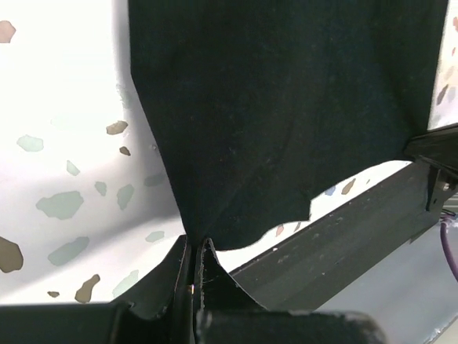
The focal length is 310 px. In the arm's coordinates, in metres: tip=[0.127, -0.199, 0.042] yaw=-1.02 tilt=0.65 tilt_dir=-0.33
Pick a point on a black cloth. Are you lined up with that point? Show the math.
Black cloth: pixel (272, 98)
Spot straight below the gripper: (179, 224)
Offset right in the image ≈ 0.064 m
Offset up in the image ≈ 0.058 m
Image right, in the arm's axes = (cos(yaw), sin(yaw)) = (cos(-1.02), sin(-1.02)) = (0.523, -0.852)
Image up, in the arm's axes = (-sin(yaw), cos(yaw)) = (0.852, 0.523)
Move = offset right × image right + offset up × image up = 0.064 × (0.523, -0.852) + 0.058 × (0.852, 0.523) = (0.083, -0.024) m
Goal = tip + move = (0.127, -0.199) + (0.083, -0.024) = (0.210, -0.223) m
Distance to move = √(0.083² + (-0.024)²) = 0.086 m
Lined up (within 0.02 m)? 0.086 ≥ 0.02, so no
